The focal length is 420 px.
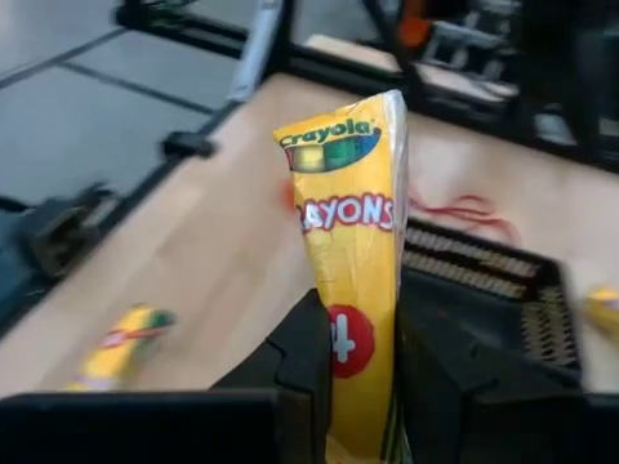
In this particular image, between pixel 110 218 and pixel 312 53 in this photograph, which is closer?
pixel 110 218

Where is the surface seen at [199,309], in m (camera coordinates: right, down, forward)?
(-0.086, 0.061, 0.328)

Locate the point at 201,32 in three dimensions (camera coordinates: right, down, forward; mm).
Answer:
(-168, -311, 652)

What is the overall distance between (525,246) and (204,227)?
0.33m

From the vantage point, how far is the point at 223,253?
14.62 inches

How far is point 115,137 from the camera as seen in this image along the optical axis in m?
1.77

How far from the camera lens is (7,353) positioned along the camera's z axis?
0.28 metres

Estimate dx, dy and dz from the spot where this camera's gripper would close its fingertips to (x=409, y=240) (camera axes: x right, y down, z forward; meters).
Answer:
(0.076, -0.012, 0.257)

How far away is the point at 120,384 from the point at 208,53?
1.769 feet

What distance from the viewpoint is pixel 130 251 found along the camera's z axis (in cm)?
35.9

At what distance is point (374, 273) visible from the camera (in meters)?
0.09

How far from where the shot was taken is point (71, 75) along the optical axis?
2.06 meters

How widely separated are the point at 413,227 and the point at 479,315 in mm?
95

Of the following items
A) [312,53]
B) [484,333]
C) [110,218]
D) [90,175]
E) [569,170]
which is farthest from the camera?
[90,175]

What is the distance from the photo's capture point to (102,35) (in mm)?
2404

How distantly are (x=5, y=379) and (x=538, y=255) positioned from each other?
40.3cm

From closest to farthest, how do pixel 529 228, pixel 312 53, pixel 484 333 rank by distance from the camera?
pixel 484 333
pixel 529 228
pixel 312 53

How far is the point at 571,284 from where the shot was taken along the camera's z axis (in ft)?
1.32

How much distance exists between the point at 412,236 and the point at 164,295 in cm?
21.3

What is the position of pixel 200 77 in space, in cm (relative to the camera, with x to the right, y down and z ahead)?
(-58.0, -82.1, 222.9)

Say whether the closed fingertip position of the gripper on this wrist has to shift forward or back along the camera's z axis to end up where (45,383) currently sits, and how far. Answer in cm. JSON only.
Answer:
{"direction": "forward", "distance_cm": 16.5}

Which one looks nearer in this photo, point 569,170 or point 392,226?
point 392,226

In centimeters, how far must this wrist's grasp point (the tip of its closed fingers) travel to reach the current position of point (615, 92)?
19.1

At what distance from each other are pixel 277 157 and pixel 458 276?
0.24 meters

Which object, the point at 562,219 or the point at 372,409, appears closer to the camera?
the point at 372,409

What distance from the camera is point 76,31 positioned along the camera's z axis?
2394 millimetres

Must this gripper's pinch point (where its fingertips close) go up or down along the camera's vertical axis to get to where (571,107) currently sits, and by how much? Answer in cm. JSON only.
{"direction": "up", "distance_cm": 7.8}
